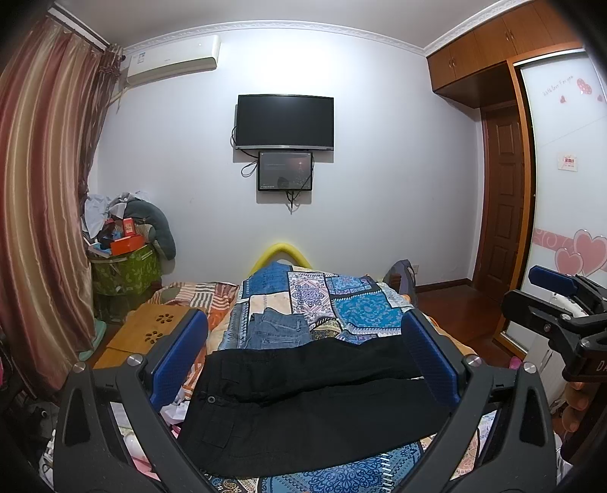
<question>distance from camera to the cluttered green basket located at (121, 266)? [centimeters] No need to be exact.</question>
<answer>Roughly 120 centimeters.</answer>
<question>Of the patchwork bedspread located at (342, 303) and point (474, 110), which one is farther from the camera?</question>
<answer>Point (474, 110) is further away.</answer>
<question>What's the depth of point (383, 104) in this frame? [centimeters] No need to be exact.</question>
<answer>About 166 centimeters.</answer>
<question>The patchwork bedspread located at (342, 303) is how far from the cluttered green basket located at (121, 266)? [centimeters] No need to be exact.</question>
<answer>Looks like 140 centimeters.</answer>
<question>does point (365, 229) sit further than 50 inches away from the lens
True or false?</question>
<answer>true</answer>
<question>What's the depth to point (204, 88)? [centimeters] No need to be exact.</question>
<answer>142 centimeters or so.</answer>
